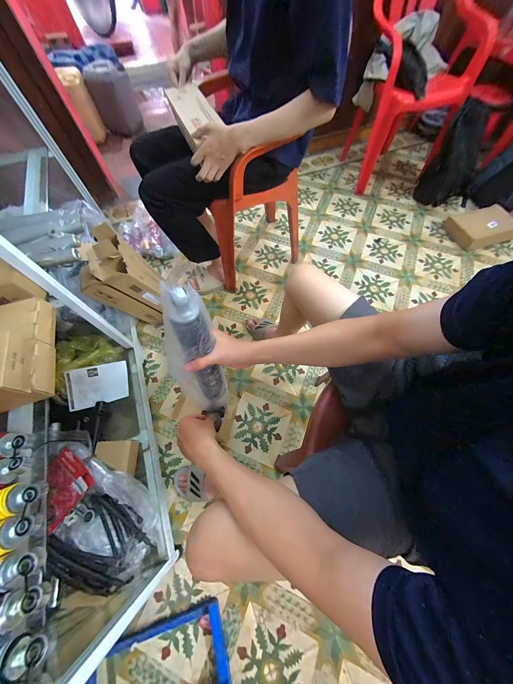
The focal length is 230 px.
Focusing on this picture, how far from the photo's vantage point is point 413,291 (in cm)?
116.8

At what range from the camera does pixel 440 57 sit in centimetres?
125.0

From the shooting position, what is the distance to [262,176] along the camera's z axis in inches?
30.61

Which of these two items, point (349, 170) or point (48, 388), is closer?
point (48, 388)

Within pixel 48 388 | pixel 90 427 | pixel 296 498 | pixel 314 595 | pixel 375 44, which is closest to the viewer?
pixel 314 595

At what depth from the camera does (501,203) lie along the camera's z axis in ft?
4.489

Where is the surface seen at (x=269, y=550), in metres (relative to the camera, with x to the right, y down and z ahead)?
(0.018, 0.282, 0.306)

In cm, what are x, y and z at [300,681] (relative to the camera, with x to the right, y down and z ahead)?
(12.4, 95.0, 63.4)

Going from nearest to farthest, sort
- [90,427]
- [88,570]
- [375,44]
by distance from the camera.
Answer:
[88,570]
[90,427]
[375,44]

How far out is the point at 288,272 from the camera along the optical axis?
1212 millimetres

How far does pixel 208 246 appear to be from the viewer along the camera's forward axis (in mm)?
998

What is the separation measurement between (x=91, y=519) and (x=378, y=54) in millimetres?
2214

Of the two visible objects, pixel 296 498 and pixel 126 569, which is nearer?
pixel 296 498

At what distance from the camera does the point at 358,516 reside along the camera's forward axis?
0.402 meters

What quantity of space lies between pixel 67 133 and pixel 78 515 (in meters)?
1.803

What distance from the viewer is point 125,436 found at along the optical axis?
83.2cm

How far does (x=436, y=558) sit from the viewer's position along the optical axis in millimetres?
345

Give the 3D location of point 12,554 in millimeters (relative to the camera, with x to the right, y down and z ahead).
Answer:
(-372, 324, 345)

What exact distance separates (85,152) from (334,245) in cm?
154.9

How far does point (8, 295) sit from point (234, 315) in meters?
0.750

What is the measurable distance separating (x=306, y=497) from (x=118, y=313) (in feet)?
3.162

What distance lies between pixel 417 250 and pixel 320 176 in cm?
81.0

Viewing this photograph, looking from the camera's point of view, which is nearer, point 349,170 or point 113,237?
point 113,237
